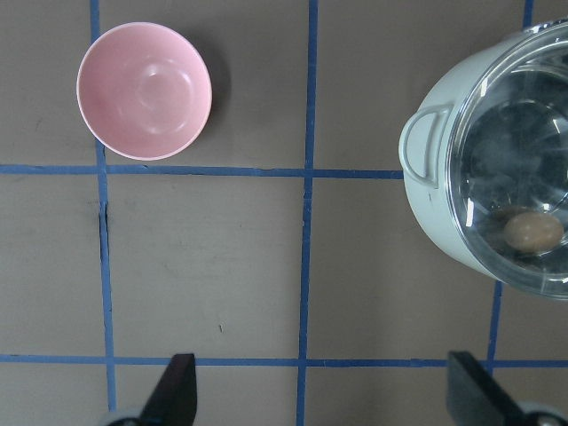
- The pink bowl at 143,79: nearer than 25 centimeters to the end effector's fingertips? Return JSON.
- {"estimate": false}
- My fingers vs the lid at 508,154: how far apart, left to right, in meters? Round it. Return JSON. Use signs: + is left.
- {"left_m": -0.23}
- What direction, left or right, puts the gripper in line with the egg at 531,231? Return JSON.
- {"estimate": "right"}
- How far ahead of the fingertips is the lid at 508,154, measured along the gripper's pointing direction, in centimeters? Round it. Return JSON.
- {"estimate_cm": 30}
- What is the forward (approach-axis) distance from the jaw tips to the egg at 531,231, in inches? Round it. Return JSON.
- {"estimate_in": 10}
